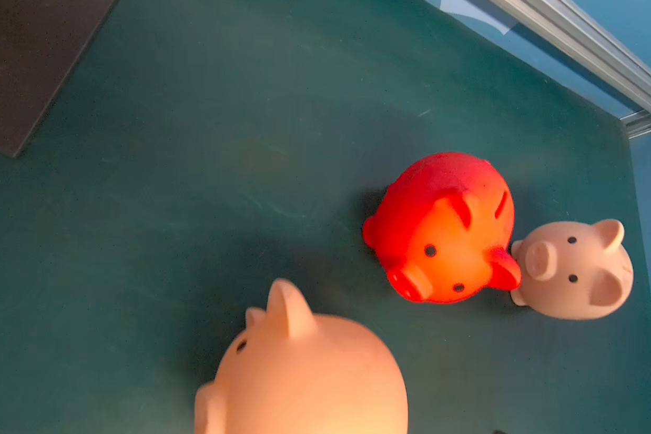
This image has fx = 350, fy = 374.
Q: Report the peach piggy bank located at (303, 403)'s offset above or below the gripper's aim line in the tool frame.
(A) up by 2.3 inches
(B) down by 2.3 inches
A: B
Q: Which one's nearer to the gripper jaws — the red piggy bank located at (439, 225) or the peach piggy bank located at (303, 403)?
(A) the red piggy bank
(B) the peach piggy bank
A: B
